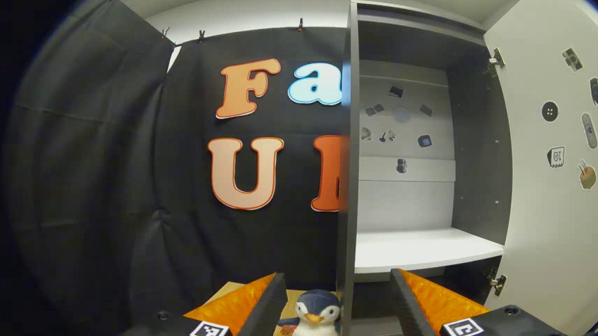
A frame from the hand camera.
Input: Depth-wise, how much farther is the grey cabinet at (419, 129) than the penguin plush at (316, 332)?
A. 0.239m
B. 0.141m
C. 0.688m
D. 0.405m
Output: A
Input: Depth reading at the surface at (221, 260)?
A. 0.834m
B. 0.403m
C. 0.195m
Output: A
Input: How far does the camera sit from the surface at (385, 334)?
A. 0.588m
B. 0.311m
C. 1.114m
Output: B
